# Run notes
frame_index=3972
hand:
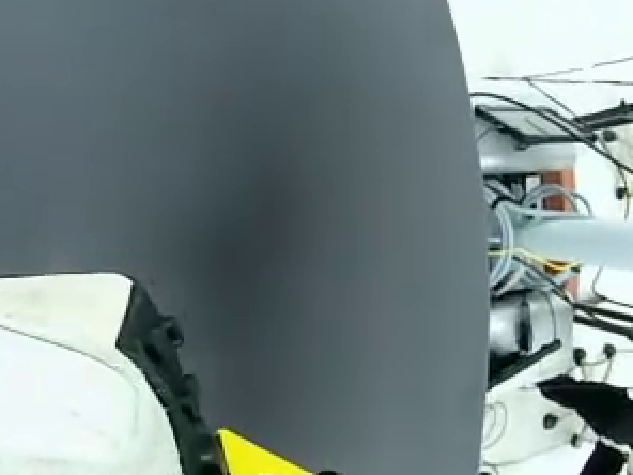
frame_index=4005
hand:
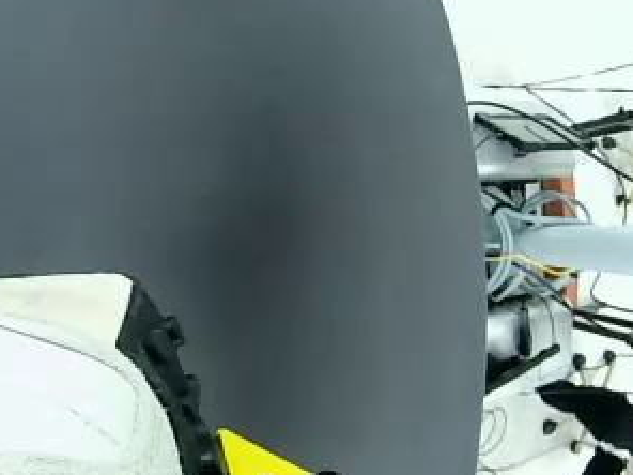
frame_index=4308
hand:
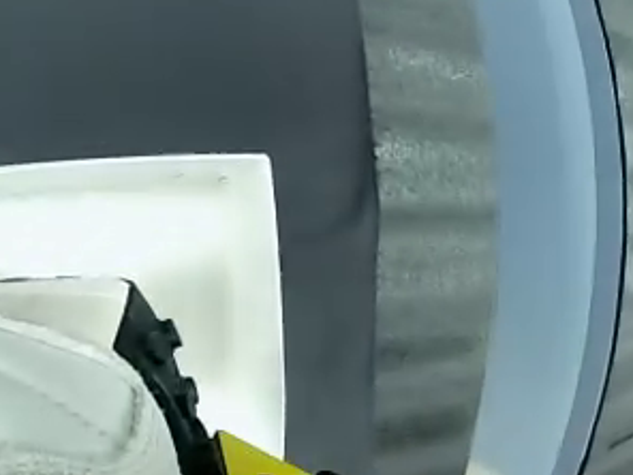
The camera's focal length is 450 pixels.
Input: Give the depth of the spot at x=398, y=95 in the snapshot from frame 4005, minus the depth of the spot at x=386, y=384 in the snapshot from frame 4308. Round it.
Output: 12 centimeters
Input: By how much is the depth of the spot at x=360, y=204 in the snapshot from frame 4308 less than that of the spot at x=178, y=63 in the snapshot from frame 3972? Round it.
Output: 6 centimeters
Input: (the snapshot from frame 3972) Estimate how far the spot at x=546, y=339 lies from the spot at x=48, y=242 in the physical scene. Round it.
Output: approx. 112 centimeters
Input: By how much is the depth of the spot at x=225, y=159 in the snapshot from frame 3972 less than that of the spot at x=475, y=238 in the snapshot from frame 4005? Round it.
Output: 9 centimeters
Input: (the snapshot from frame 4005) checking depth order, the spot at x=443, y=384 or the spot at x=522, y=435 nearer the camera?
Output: the spot at x=443, y=384
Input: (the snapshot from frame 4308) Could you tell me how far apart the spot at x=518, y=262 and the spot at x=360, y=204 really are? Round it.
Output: approx. 18 centimeters
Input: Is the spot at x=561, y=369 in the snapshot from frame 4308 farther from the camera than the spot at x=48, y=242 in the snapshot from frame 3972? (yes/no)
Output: yes
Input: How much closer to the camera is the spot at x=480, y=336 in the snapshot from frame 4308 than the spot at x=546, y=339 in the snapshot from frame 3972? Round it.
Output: 65 centimeters
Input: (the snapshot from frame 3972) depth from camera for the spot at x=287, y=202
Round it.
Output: approx. 44 centimeters
